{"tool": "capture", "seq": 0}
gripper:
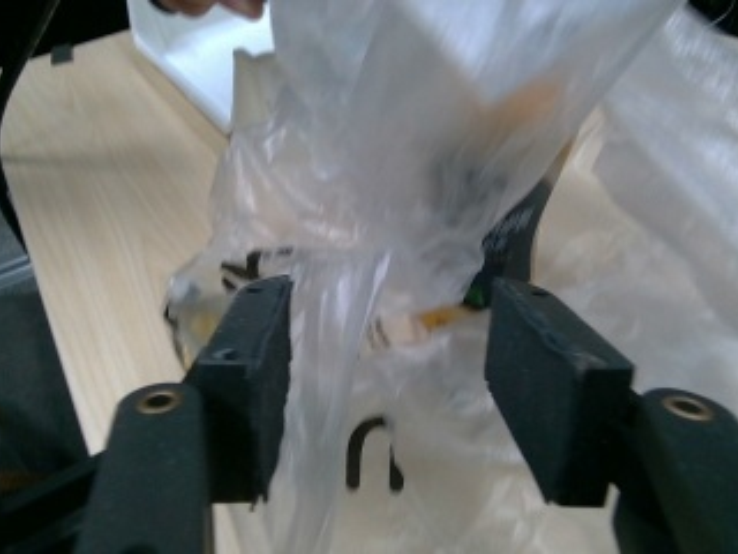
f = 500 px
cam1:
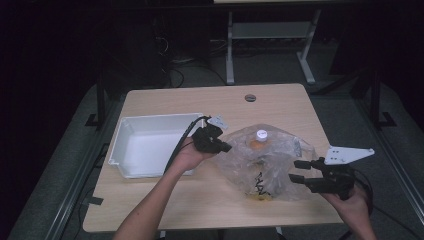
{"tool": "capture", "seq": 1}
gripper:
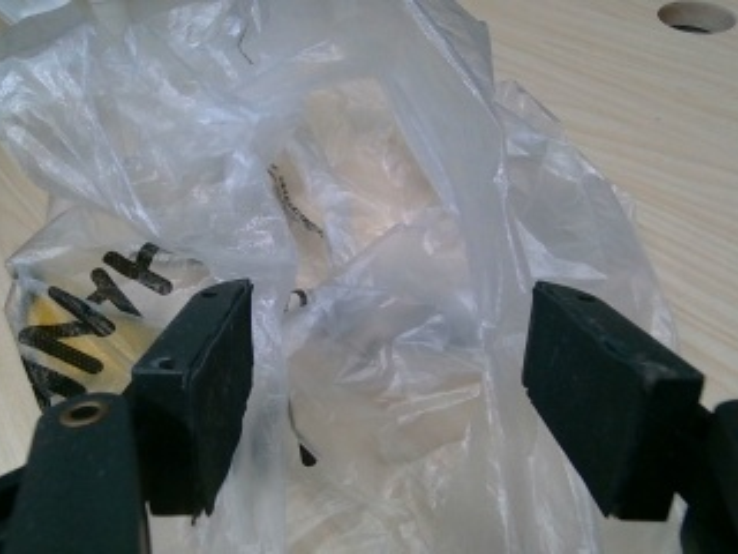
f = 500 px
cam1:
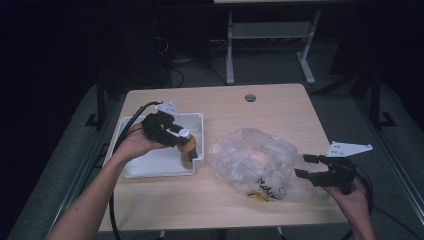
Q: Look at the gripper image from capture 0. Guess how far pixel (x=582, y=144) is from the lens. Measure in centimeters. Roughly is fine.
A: 37cm
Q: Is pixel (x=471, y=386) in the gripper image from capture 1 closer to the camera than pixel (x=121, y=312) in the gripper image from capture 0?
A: Yes
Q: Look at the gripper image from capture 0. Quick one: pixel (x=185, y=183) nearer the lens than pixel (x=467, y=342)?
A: No
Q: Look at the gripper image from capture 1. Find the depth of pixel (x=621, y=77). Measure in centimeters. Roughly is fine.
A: 33cm
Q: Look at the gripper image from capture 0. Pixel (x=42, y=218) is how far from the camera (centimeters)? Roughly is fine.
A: 34cm
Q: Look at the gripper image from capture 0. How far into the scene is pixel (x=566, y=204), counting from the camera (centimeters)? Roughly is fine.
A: 33cm
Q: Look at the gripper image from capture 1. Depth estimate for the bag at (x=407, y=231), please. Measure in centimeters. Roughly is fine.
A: 21cm
